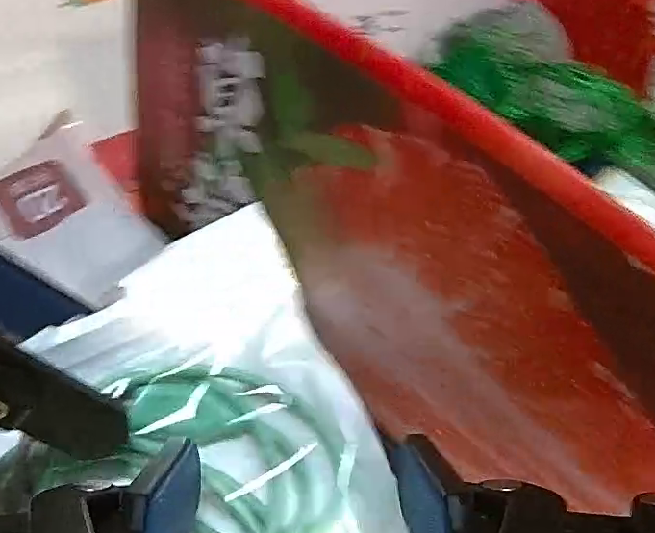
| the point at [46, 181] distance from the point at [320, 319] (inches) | 4.3 |
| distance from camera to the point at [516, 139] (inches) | 5.3 |
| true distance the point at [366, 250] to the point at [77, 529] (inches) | 4.4 |
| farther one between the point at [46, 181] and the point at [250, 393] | point at [46, 181] |
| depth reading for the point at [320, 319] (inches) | 8.0 |
